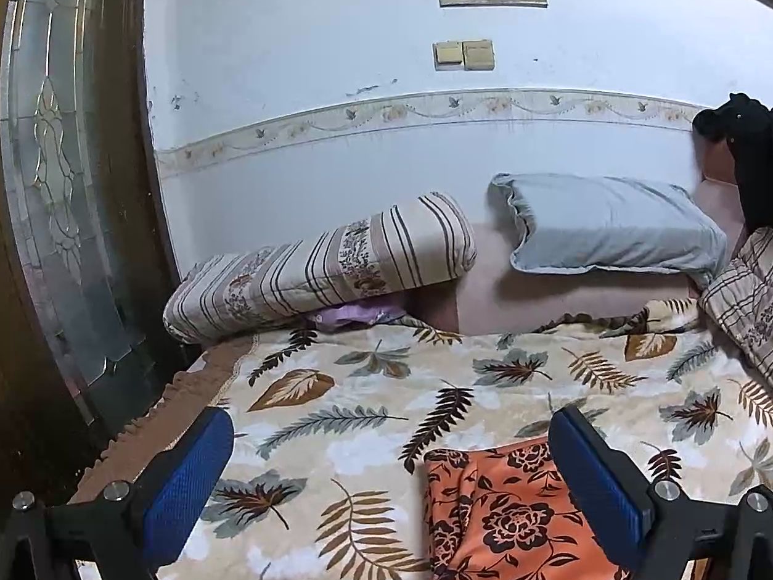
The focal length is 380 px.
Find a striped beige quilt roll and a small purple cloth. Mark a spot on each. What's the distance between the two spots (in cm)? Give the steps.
Striped beige quilt roll: at (421, 243), depth: about 72.4 cm
Small purple cloth: at (370, 310), depth: about 84.7 cm
Difference across the image: about 16.7 cm
Depth difference = 84.7 - 72.4 = 12.3 cm
Distance = sqrt(difference across the image^2 + depth difference^2) = sqrt(16.7^2 + 12.3^2) = 20.7 cm
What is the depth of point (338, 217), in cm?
115.4
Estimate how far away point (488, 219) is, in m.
1.088
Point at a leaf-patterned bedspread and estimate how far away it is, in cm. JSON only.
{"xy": [298, 572], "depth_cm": 34.8}
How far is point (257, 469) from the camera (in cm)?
52.2
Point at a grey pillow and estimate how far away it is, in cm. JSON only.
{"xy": [576, 223], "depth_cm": 72.9}
